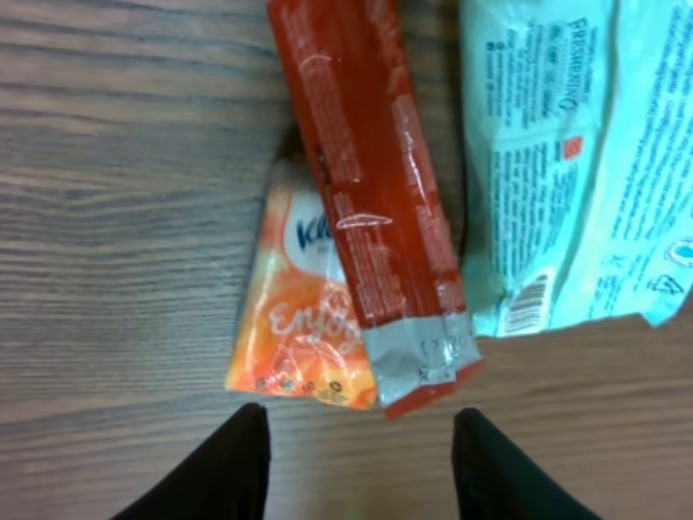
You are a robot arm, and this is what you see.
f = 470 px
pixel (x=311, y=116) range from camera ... 4.0 in
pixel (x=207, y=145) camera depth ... 5.4 in
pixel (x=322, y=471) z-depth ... 8.9 in
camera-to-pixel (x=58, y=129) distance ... 5.2 in
